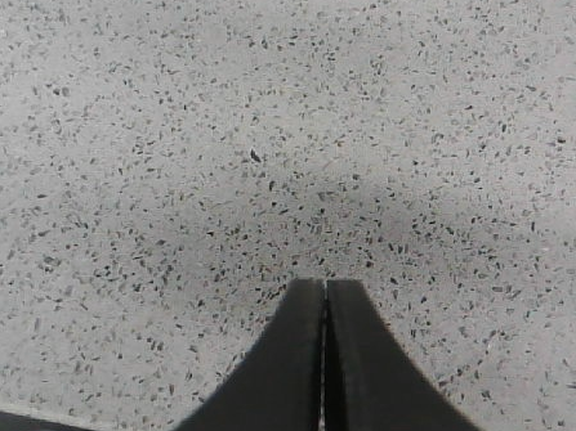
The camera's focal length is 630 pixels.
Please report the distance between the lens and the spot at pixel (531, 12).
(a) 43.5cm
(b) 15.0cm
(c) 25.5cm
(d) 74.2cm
c
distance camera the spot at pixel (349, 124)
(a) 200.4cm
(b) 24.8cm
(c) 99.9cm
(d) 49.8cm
b
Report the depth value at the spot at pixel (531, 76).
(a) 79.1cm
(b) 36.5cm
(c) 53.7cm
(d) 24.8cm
d
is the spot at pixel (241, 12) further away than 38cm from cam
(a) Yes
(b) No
b
